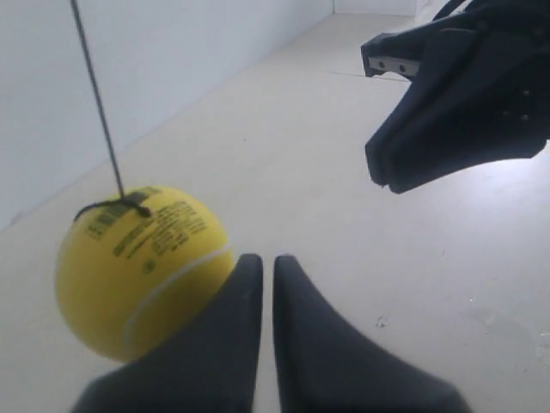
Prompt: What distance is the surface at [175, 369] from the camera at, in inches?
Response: 2.4 inches

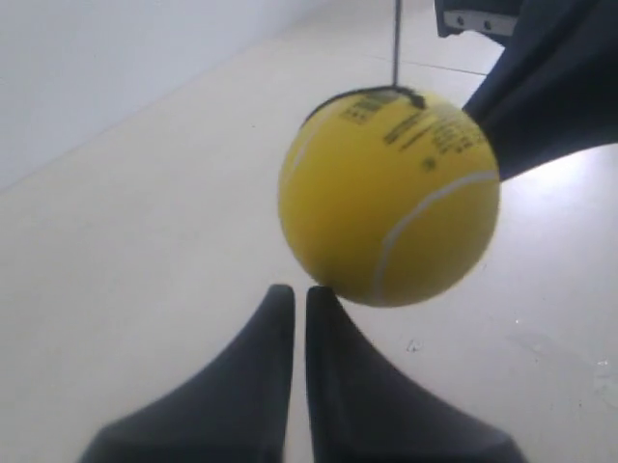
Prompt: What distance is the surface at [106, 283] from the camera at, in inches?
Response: 16.9 inches

